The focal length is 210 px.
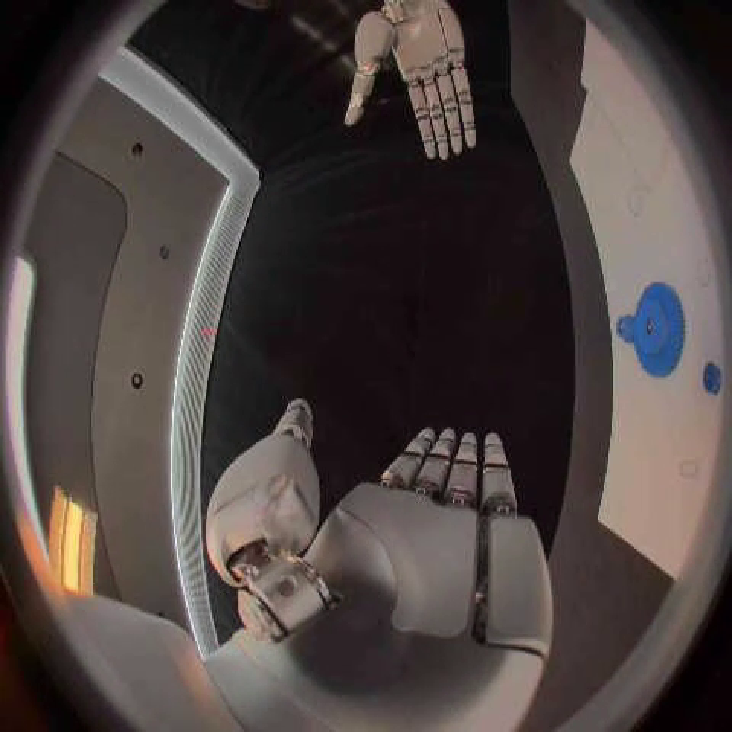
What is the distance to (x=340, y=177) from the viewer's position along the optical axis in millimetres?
749

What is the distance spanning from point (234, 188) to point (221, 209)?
163 millimetres

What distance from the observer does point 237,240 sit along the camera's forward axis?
115.8 cm

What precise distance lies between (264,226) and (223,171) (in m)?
0.674

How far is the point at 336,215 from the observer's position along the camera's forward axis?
715mm

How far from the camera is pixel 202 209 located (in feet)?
3.300

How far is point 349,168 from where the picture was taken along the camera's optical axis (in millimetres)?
731

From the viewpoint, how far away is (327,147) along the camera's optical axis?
849 millimetres

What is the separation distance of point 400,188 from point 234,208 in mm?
1256

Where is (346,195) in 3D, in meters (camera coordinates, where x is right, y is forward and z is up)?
(-0.088, 0.709, 0.542)

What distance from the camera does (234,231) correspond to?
3.746 feet

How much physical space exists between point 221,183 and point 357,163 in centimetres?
115.4

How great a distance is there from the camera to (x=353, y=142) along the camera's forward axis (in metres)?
0.751

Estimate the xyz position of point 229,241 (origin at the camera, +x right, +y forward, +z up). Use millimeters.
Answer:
(-961, 1132, 692)

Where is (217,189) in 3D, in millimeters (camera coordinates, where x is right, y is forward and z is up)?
(-1101, 1043, 1030)

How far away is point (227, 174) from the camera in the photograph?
1.052m
